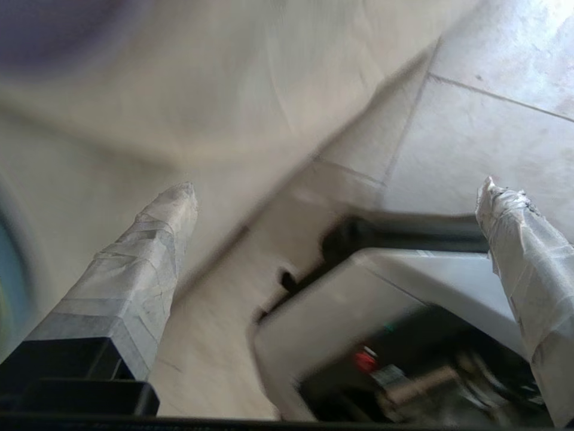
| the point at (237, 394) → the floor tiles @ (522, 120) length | 0.96 m |
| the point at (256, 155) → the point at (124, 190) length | 0.07 m |
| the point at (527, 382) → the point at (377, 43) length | 0.48 m |
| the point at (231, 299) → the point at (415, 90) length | 0.61 m |
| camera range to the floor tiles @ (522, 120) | 0.53 m |
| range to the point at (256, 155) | 0.22 m |
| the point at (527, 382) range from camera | 0.48 m |
